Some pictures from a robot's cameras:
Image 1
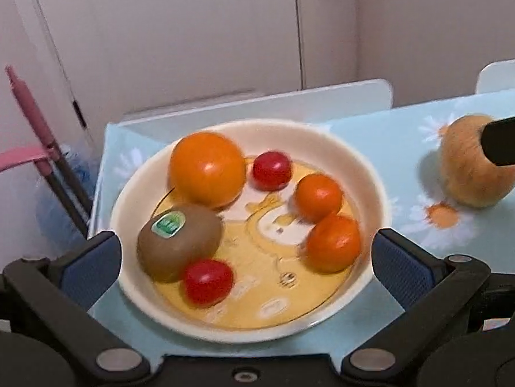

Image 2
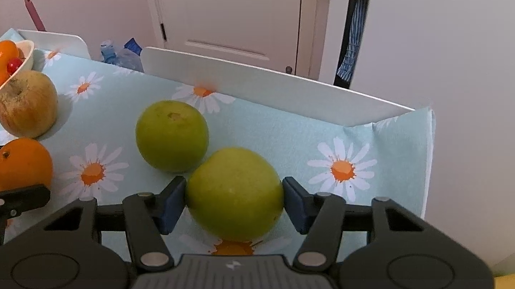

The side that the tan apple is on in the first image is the right.
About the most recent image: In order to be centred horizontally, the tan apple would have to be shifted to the right.
